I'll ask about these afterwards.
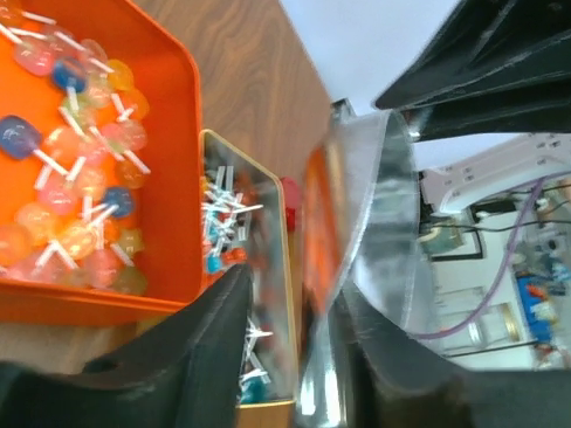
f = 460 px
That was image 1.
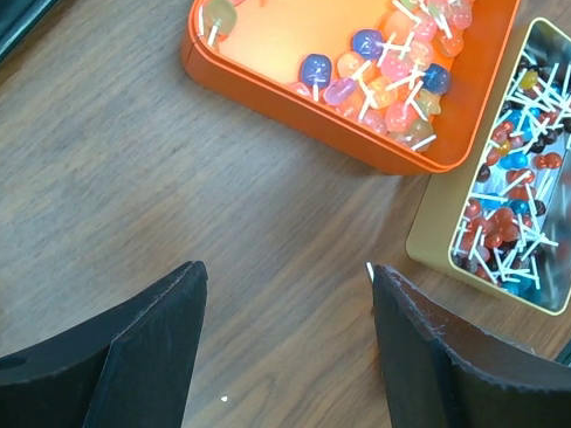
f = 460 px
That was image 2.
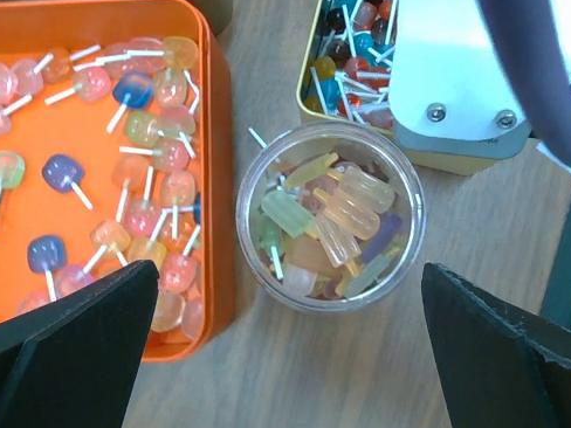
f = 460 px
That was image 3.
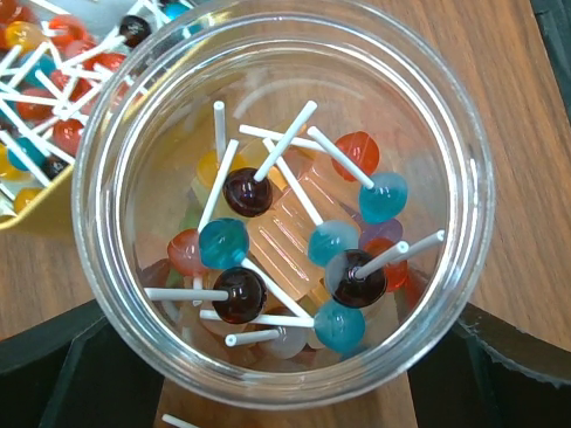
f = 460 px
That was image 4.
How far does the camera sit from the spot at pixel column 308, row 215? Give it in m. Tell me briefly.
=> Roughly 0.131 metres from the viewpoint.
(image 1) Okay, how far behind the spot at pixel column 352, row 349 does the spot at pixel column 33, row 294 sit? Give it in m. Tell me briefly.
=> Roughly 0.107 metres.
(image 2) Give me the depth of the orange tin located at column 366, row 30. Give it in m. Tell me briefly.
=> I'd estimate 0.309 metres.
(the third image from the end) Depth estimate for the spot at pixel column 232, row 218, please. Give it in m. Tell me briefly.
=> Somewhere near 0.295 metres.
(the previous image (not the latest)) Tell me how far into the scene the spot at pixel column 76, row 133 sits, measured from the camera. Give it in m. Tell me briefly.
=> About 0.289 metres.
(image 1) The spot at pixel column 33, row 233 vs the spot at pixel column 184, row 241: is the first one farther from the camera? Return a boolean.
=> false
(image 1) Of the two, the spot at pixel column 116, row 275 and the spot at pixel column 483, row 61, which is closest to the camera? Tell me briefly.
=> Should be the spot at pixel column 483, row 61.
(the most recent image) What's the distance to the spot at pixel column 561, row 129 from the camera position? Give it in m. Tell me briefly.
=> The depth is 0.198 metres.
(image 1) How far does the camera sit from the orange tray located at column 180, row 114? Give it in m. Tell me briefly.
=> About 0.324 metres.
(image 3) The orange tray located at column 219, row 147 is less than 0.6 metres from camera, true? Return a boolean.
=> true
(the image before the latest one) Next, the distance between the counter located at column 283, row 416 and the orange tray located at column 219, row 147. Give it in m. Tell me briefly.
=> Looks like 0.157 metres.
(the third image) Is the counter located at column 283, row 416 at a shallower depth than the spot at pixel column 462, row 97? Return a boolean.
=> false
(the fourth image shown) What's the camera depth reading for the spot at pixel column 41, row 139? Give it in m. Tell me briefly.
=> Approximately 0.179 metres.
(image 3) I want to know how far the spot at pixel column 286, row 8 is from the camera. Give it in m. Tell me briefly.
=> 0.288 metres.
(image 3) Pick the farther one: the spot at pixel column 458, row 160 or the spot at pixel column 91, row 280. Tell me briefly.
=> The spot at pixel column 91, row 280 is the farther one.
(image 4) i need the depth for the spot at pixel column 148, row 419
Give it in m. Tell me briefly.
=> About 0.120 metres.
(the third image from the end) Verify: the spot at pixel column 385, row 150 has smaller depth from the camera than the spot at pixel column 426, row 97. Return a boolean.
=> true
